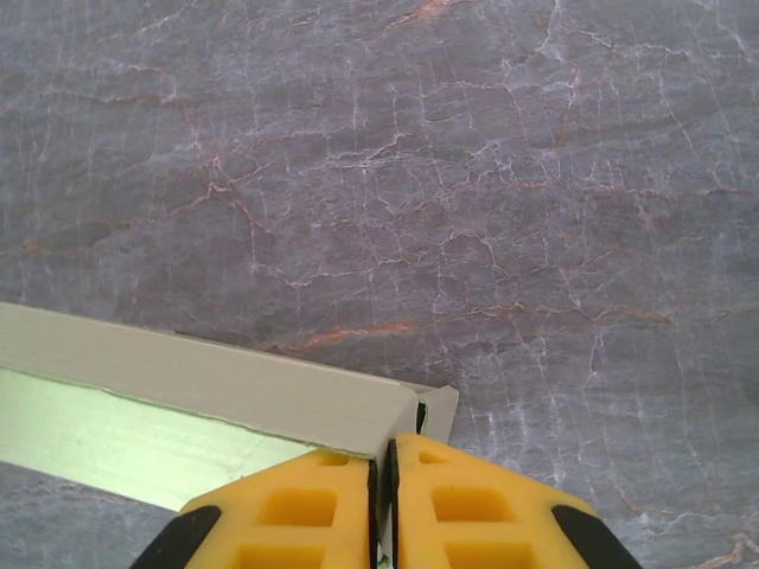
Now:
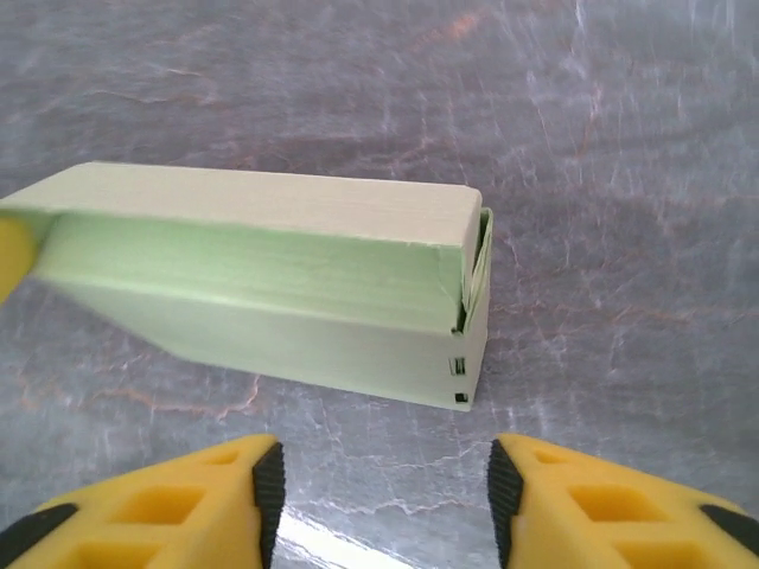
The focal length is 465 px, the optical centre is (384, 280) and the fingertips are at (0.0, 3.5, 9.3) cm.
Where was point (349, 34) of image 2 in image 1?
[314, 22]
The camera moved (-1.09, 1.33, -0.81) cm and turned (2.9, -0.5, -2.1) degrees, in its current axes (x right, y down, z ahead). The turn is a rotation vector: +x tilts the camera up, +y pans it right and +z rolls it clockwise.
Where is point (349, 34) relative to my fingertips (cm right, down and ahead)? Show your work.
Same point in image 1: (314, 22)
Lens distortion: small
Corrected for the turn = (314, 22) rotated by (-2.9, 0.5, 2.1) degrees = (329, 50)
Shift in x = 329 - 349 = -20 px
Pixels from centre = 329 - 384 = -55 px
Depth = (focal length * move right - pixels from centre * move ahead) / shift = (465 * (-1.09) - (-55) * (-0.81)) / (-20) = (-506.85 - 44.55) / (-20) = -551.4 / (-20) = 27.6 cm
Right of the camera = (x - centre x) * depth / focal length = (349 - 384) * 27.6 / 465 = -2.1 cm
Down from the camera = (y - centre y) * depth / focal length = (34 - 280) * 27.6 / 465 = -14.6 cm
From the fingertips = (right, down, depth) - fingertips = (-2.1, -14.6, 27.6) - (0.0, 3.5, 9.3) = (-2.1, -18.1, 18.3) cm
Would the fingertips close on that exact spot? no
